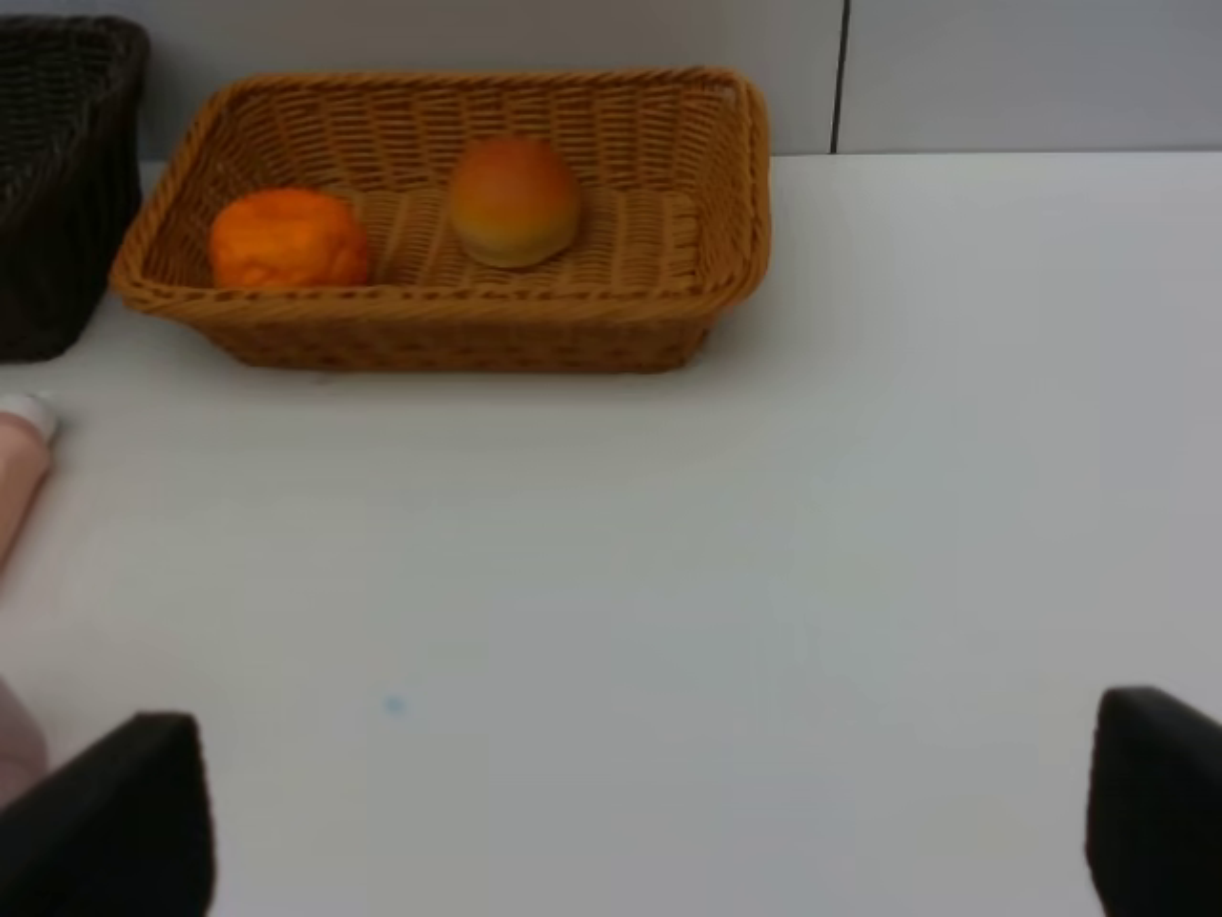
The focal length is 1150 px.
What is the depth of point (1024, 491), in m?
0.48
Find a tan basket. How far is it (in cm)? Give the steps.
Position in the image: (461, 335)
Edge pixels: (129, 228), (771, 218)
Span in pixels = sqrt((771 - 129)^2 + (228 - 218)^2) = 642 px
True span ≈ 29.1 cm
Distance = focal length * true span / span in pixels = 1150 * 29.1 / 642 = 52.1 cm
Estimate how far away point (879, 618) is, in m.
0.44
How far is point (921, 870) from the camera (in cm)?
37.5
